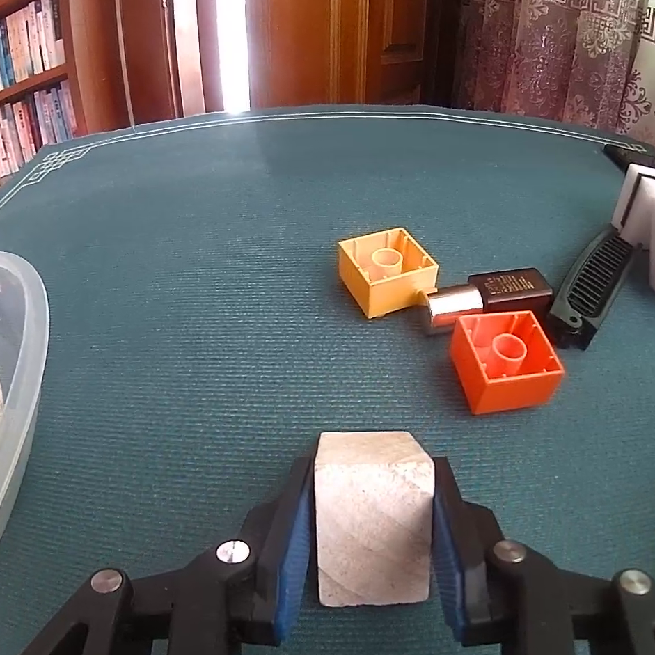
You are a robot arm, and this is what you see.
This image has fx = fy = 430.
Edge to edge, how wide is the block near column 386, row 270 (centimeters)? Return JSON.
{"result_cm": 3.8}
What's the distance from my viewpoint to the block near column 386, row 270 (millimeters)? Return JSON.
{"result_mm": 168}
